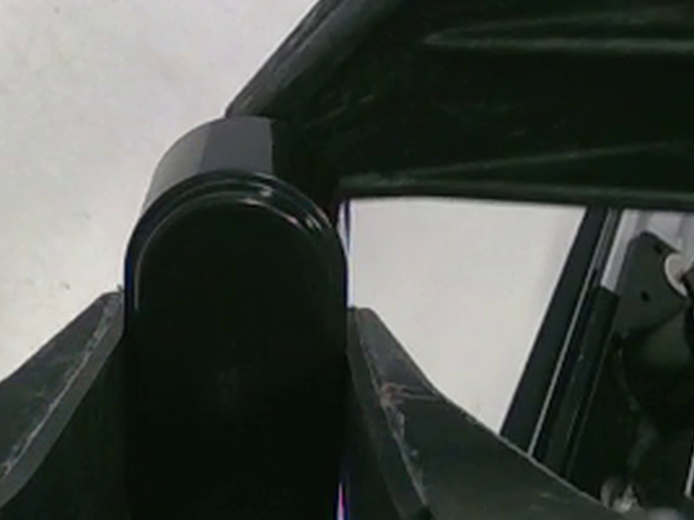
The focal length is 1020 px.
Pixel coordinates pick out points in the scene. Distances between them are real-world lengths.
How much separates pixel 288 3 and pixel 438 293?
0.20 metres

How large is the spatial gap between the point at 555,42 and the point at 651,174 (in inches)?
1.00

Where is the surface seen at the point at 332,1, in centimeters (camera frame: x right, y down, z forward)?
(-0.2, -3.9, 15.3)

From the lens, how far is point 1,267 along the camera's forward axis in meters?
0.45

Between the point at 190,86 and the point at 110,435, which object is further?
the point at 190,86

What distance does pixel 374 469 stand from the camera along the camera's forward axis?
89 mm

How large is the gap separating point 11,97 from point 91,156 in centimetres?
4.9

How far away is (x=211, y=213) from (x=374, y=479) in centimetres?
4.4

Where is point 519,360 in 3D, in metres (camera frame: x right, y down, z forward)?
(0.092, 0.054, 0.565)

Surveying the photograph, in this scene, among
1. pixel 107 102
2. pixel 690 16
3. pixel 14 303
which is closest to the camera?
pixel 690 16

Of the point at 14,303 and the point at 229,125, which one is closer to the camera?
the point at 229,125

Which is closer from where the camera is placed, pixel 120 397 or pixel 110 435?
pixel 110 435

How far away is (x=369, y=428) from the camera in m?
0.10

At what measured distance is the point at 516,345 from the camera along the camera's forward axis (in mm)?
569

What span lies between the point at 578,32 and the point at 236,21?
0.46 m

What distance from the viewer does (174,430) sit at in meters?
0.09

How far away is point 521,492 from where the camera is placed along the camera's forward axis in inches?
3.08

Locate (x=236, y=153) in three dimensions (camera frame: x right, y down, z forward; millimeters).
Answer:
(-14, -13, 123)

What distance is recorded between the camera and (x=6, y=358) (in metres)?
0.44

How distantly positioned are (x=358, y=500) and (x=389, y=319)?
1.509ft

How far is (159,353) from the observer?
120 millimetres

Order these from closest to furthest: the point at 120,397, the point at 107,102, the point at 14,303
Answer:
1. the point at 120,397
2. the point at 14,303
3. the point at 107,102

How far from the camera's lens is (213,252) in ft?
0.39
